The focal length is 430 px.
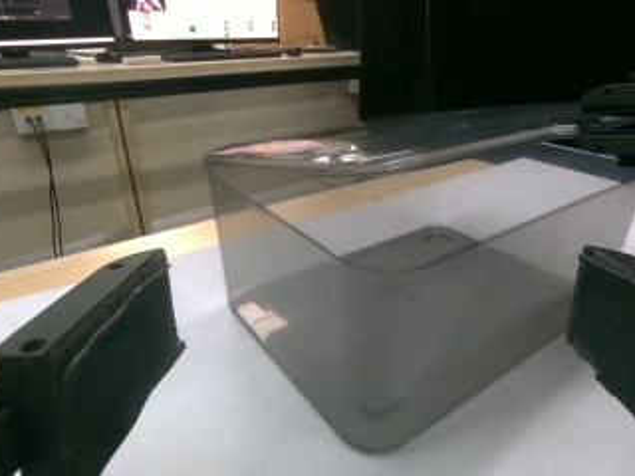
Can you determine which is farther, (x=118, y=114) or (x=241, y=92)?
(x=241, y=92)

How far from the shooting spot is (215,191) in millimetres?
251

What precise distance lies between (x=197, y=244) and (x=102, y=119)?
104.7 cm

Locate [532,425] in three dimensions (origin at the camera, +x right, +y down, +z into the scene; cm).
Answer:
(10.6, 9.2, 20.7)

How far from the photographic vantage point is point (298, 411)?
8.58 inches

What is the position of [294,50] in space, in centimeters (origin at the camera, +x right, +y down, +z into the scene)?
(-9.1, -75.2, 172.8)

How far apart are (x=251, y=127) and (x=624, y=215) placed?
4.735 ft

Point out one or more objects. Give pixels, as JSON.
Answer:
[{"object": "thin clear lid", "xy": [381, 143]}]

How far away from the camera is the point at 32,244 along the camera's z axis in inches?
50.27

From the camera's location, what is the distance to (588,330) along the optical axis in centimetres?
8.9

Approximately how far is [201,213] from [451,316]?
1.53 m

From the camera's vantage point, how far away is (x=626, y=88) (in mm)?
168

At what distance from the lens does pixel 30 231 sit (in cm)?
125.8

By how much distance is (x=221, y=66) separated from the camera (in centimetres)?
146.2

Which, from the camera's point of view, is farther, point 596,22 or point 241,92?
point 241,92

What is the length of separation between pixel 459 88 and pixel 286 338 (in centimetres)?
144.7

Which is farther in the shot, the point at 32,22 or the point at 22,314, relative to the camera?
the point at 32,22

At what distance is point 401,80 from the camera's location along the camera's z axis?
4.620 ft
